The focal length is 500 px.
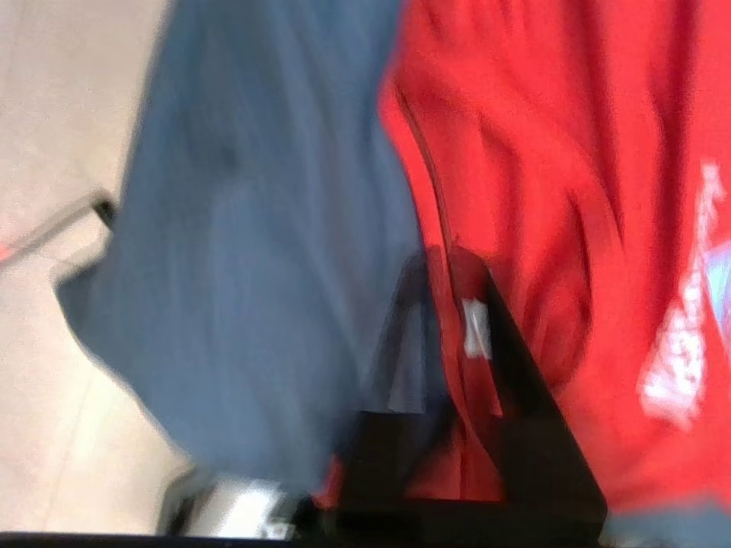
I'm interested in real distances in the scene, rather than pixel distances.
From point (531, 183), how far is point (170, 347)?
0.592ft

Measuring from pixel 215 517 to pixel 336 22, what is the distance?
80.1cm

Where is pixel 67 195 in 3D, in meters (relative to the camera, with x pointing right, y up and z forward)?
(-0.457, 0.120, 0.794)

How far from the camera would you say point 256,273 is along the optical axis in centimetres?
21.6

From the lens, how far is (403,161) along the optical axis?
0.168 metres

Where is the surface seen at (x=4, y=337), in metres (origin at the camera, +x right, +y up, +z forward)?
(-0.610, -0.108, 0.877)

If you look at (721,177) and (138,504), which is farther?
(138,504)

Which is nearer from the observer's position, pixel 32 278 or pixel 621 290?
pixel 621 290

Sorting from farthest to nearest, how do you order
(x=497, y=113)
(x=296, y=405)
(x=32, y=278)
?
(x=32, y=278) > (x=296, y=405) > (x=497, y=113)

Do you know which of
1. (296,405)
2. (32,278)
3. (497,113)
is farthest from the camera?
(32,278)

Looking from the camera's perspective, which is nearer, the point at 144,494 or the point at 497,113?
the point at 497,113

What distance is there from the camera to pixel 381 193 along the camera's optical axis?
172mm

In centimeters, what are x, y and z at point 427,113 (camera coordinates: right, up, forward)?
(2.1, 5.3, 16.2)

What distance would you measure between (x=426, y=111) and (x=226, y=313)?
5.01 inches

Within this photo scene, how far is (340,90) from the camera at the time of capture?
0.170 metres

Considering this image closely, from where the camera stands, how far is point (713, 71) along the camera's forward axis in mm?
163

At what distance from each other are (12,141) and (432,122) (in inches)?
31.77

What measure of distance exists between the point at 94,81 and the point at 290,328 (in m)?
0.697

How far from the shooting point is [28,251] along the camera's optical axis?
0.822m

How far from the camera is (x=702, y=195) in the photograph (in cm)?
18.2

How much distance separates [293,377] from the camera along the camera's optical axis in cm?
23.8

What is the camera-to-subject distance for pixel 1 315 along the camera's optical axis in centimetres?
85.7

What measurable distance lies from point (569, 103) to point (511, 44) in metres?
0.029
